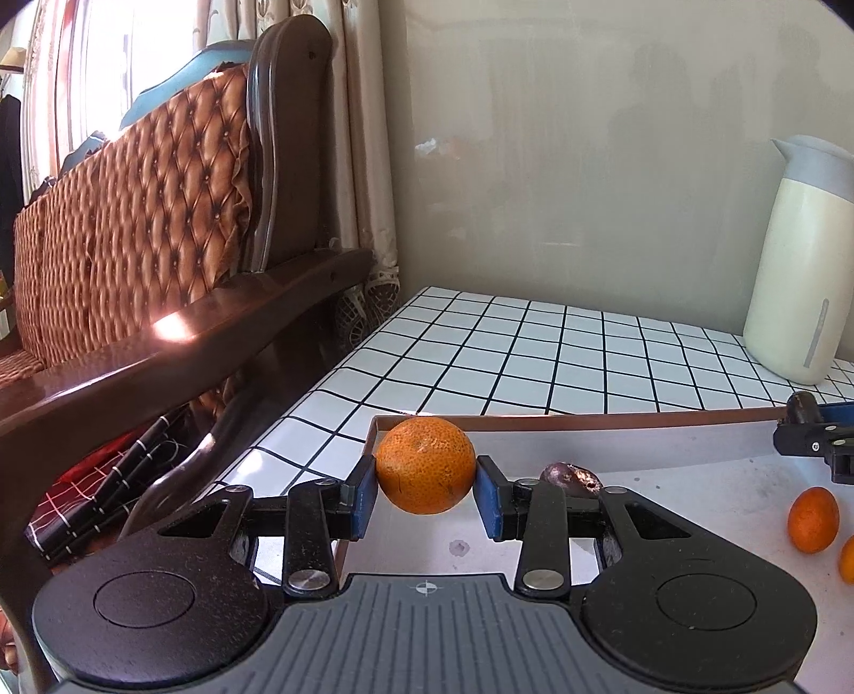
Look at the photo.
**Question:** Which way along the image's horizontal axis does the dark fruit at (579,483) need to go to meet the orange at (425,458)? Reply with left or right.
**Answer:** left

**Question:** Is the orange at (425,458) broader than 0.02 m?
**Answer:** yep

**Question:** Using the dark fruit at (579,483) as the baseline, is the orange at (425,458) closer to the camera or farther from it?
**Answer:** closer

